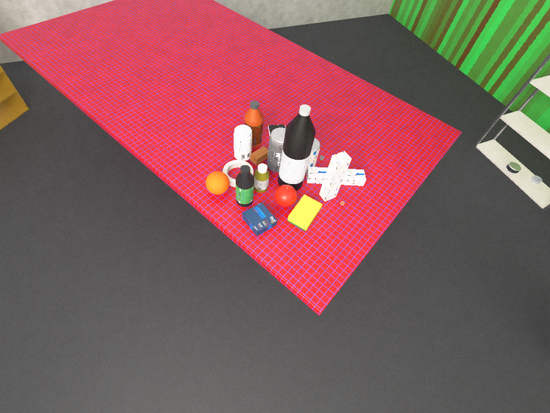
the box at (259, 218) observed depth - 38.2 in
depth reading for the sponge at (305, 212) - 39.3 in
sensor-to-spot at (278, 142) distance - 39.6 in
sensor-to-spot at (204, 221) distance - 70.7 in
